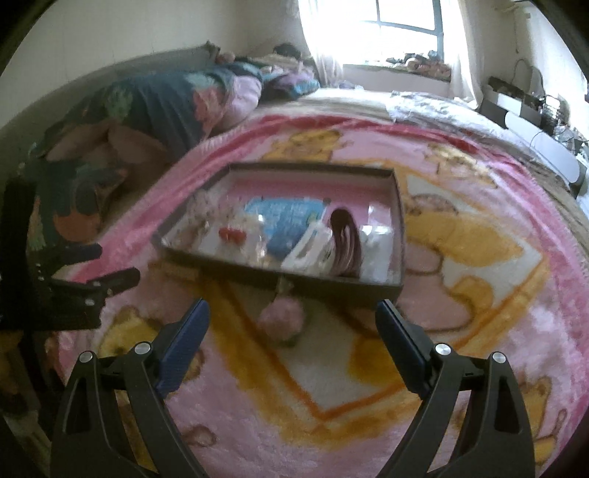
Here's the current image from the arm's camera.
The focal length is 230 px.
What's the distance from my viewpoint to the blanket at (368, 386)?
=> 0.144 meters
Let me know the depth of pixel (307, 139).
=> 0.540 meters
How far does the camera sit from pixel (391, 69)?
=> 1.863 meters
